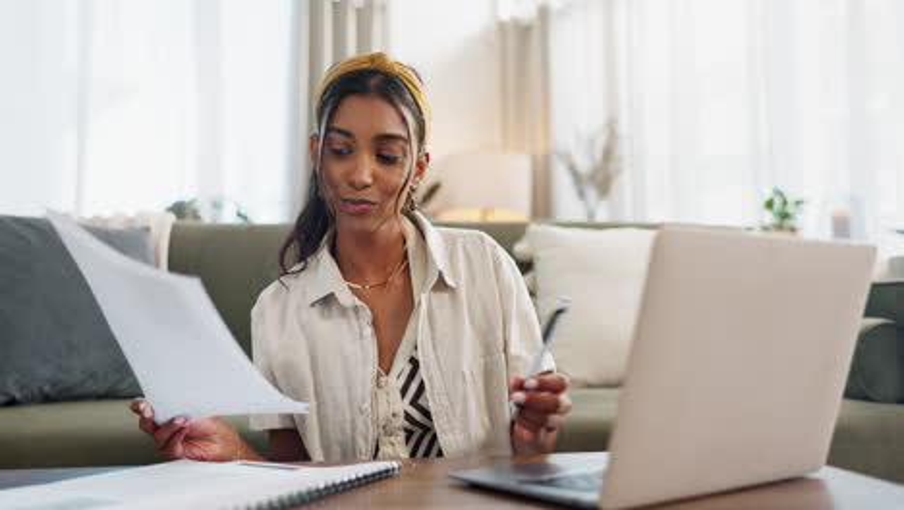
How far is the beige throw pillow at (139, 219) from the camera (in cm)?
213.1
